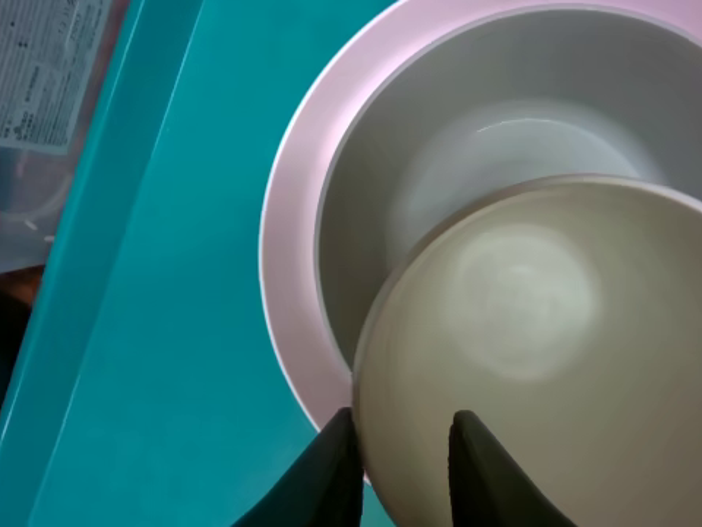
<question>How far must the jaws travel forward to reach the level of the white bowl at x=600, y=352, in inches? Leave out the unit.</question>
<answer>1.8</answer>
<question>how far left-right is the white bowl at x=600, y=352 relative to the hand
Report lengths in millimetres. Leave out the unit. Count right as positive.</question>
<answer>59</answer>
